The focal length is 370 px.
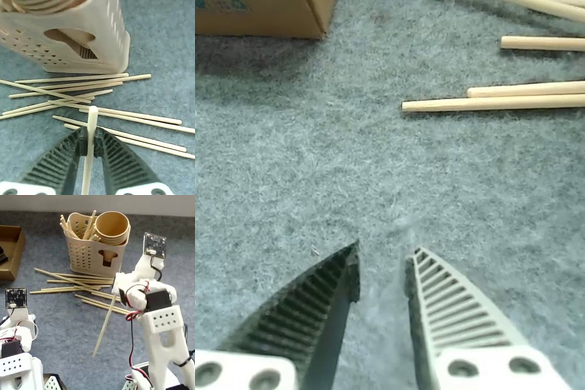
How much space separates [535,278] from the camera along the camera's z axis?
150 millimetres

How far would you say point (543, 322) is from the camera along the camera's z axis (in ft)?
0.479

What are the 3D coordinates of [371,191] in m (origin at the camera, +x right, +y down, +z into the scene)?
(-0.009, -0.002, 0.169)

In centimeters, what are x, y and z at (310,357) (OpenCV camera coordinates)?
(-1.8, 3.6, 8.2)

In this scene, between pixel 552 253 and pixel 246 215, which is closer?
pixel 552 253

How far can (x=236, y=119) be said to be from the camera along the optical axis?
190 mm

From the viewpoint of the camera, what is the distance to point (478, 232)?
0.519ft

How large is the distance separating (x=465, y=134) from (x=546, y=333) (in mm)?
89

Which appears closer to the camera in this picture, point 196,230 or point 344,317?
point 344,317

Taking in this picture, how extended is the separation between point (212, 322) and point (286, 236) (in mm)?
50

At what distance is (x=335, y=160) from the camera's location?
176 mm

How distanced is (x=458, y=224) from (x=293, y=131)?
0.093 meters

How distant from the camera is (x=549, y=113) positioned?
16.9 cm

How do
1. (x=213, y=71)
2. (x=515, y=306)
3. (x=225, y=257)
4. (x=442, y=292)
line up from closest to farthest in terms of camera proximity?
1. (x=442, y=292)
2. (x=515, y=306)
3. (x=225, y=257)
4. (x=213, y=71)

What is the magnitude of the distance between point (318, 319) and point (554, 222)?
0.108m

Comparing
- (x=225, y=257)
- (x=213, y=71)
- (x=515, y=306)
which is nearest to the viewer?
(x=515, y=306)

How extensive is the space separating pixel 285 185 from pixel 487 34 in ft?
0.406

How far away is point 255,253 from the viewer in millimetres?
169

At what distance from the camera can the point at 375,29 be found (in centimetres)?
19.4

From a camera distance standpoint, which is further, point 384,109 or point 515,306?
point 384,109

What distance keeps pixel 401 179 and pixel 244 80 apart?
0.104 meters

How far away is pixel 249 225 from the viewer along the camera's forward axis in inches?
6.81

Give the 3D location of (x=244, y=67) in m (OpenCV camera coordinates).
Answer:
(-0.079, -0.069, 0.198)
